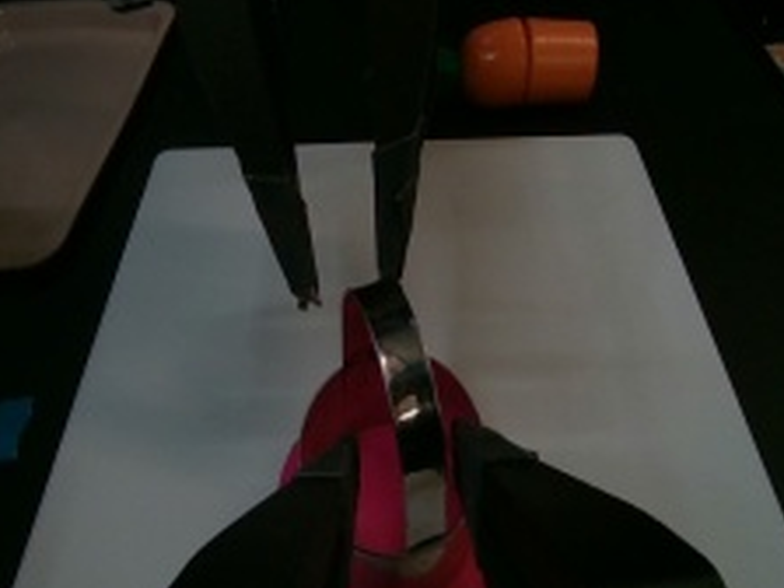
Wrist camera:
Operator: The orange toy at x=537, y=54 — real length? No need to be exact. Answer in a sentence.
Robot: It measures roughly 7 centimeters.
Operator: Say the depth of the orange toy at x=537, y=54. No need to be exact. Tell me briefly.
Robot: About 29 centimeters from the camera.
